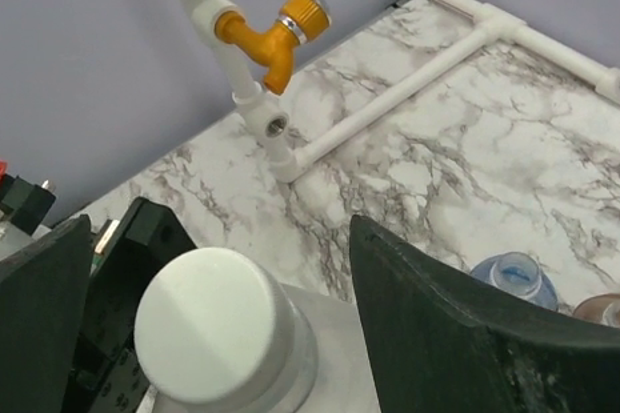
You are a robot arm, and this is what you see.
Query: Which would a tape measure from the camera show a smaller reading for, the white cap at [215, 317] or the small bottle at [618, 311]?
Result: The white cap
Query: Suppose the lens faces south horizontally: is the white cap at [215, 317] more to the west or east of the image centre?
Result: East
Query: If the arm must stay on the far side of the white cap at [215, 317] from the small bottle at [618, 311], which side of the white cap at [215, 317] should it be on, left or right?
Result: Left
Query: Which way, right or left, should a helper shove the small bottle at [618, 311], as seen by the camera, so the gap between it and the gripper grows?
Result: Right
